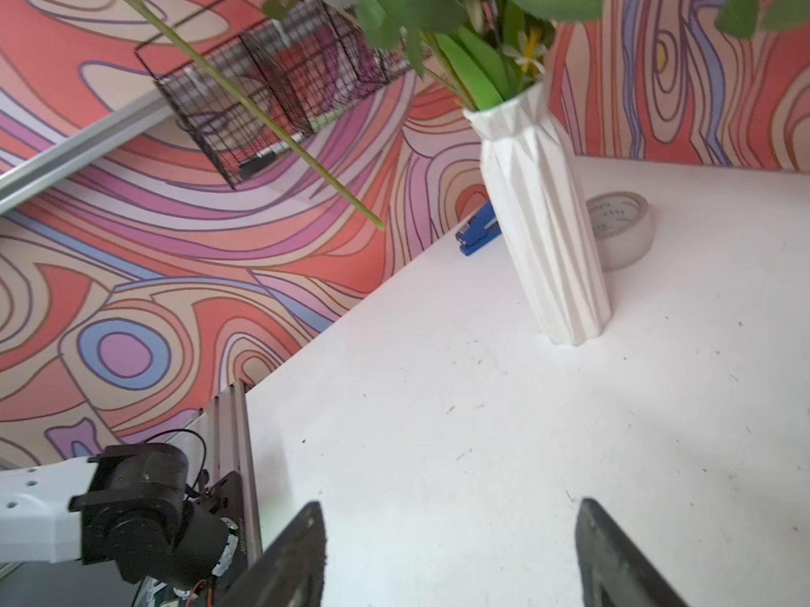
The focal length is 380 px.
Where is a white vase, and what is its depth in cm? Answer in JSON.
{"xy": [527, 155], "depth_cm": 31.0}
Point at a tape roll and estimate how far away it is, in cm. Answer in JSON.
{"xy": [618, 210], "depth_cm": 48.5}
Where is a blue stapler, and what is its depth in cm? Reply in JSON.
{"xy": [477, 232], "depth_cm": 63.6}
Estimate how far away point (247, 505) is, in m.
0.447
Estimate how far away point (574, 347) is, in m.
0.416
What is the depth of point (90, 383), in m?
0.563
